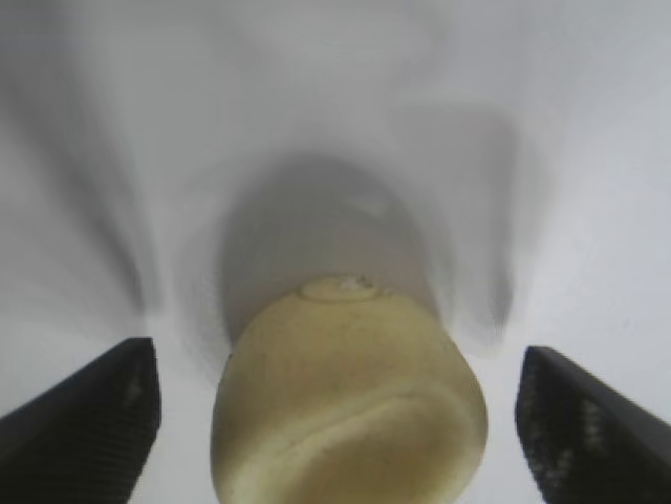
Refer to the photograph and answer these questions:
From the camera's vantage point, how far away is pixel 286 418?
9.7 cm

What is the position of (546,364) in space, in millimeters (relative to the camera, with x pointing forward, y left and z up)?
(105, -42, -23)

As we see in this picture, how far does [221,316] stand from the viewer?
12.9cm

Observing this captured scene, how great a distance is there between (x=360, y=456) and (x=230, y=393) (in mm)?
28

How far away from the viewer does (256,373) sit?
10.3 centimetres

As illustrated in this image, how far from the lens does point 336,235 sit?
12.0 cm

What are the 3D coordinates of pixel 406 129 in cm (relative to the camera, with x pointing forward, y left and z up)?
(10.9, -1.4, 2.5)

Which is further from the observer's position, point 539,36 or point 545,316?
point 545,316

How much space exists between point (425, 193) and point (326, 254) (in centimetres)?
2.6

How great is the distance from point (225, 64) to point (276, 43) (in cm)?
1.1

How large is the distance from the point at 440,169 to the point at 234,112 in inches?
1.78

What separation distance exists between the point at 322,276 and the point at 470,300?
38 mm

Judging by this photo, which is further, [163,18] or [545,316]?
[545,316]

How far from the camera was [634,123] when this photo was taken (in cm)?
11.1

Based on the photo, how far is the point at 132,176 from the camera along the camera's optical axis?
0.364ft

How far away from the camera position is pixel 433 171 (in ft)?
0.374

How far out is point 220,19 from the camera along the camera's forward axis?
0.098 metres

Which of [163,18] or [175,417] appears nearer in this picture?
[163,18]

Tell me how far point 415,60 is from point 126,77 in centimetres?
5.6

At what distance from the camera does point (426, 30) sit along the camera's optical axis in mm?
100

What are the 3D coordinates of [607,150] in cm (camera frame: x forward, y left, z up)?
(11.3, -5.8, 2.1)
